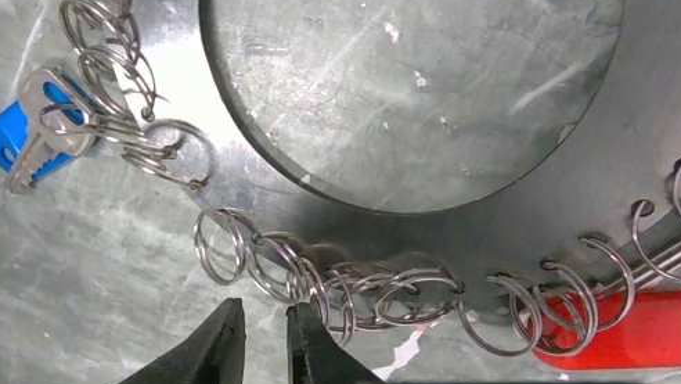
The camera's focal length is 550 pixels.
> Is the key at <57, 110> in the direction the gripper goes when it moves right in the camera image?
no
> If the key at <57, 110> were nudged slightly rightward in the image, would it get farther sideways from the red tag at <669, 332>?
no
> For a loop over y counting down from height-1 in top-left-origin pixel coordinates, which is reached first, the red tag at <669, 332> or the key at <57, 110>?
the red tag
> Which side of the red tag at <669, 332> do I nudge, left or right, so it ends up farther from the middle of the image?
left
